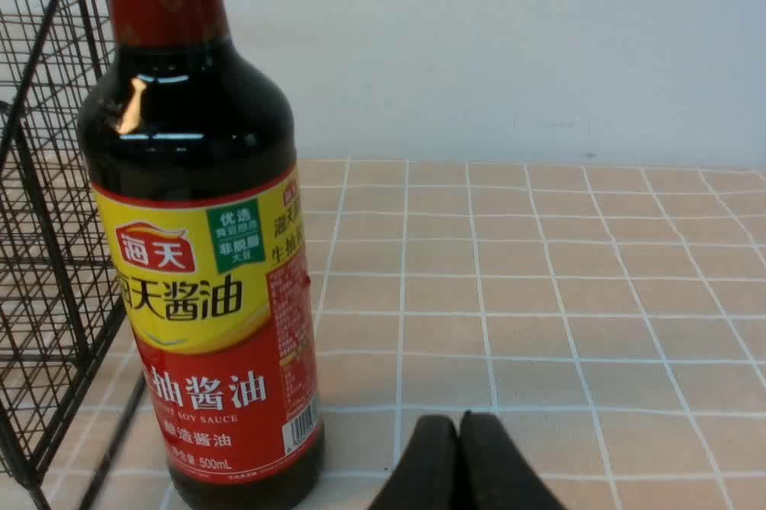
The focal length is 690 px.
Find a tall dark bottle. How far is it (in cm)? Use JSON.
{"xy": [185, 117], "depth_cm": 18.6}
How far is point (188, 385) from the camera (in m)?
0.23
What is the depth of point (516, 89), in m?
0.58
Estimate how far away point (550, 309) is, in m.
0.43
